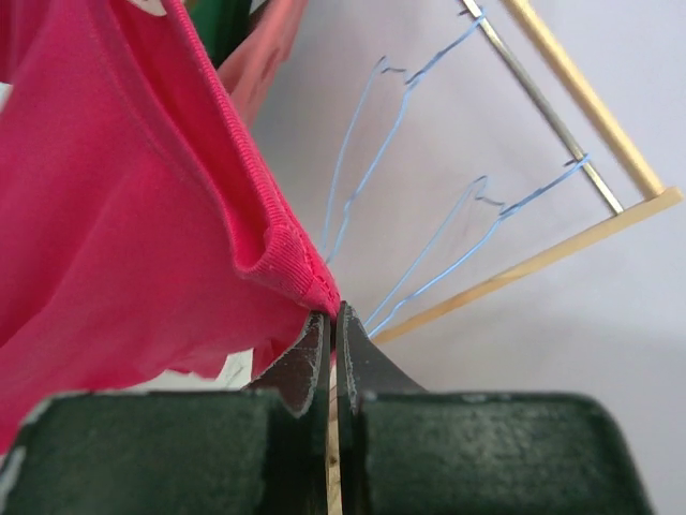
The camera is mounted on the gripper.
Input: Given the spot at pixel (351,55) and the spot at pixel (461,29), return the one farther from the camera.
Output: The spot at pixel (351,55).
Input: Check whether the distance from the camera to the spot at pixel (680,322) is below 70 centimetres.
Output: Yes.
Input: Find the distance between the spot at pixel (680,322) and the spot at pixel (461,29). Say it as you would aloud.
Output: Fifty centimetres.
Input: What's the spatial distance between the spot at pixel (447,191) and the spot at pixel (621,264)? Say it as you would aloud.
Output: Twenty-seven centimetres.
